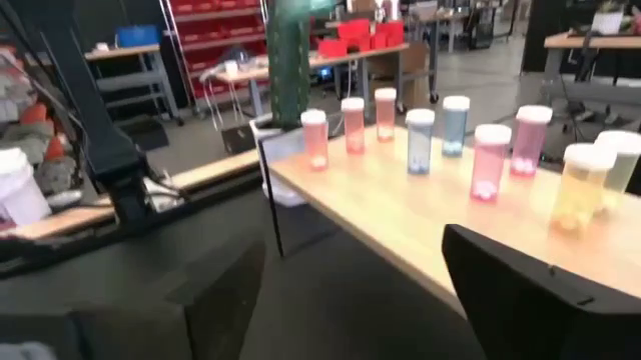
1. If the pale blue bottle near (x=419, y=119) stays put and the white cap near (x=586, y=155) is nudged sideways toward it, is the white cap near (x=586, y=155) nudged right or left? Answer in JSON.
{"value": "left"}
2. Which side of the frame, right or left, would you cut away to lose the pale blue bottle near (x=419, y=119) while keeping the white cap near (x=586, y=155)? Answer in JSON.
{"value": "left"}
3. To measure how far the pink bottle near (x=493, y=135) is from the gripper, holding the tape's zero end at the pink bottle near (x=493, y=135), which way would the tape run as seen from the camera, left or right? Answer in JSON.
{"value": "left"}
4. If I nudge the pink bottle near (x=493, y=135) horizontally to increase its separation from the gripper, does it move right or left? Answer in JSON.
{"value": "right"}
